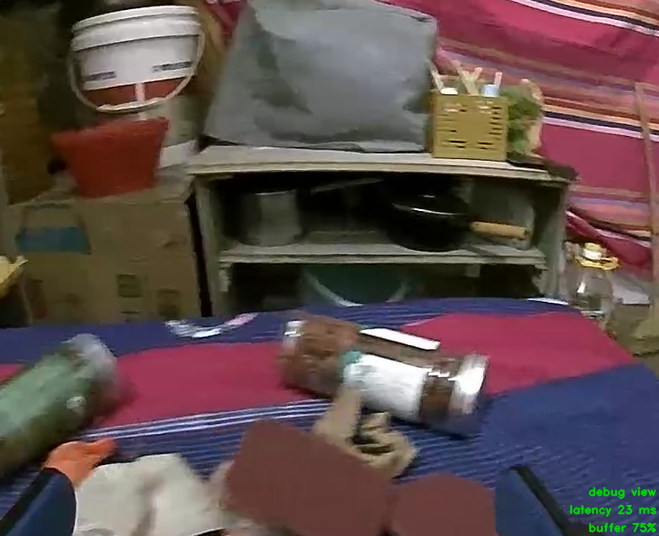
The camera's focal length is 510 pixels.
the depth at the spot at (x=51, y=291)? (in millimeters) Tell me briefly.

Estimated at 865 mm.

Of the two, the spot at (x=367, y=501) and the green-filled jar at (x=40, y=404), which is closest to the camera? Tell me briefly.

I'd say the spot at (x=367, y=501).

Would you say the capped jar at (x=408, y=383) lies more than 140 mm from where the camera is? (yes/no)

yes

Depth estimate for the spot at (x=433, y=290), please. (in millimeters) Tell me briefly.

1271 mm or so.

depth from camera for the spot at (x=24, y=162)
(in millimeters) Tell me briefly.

I'd estimate 897 mm.

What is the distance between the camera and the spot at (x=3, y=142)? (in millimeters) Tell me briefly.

About 810 mm.

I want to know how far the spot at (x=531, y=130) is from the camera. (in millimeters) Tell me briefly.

Estimated at 1131 mm.

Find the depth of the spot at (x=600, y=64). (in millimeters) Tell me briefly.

Roughly 1262 mm from the viewpoint.

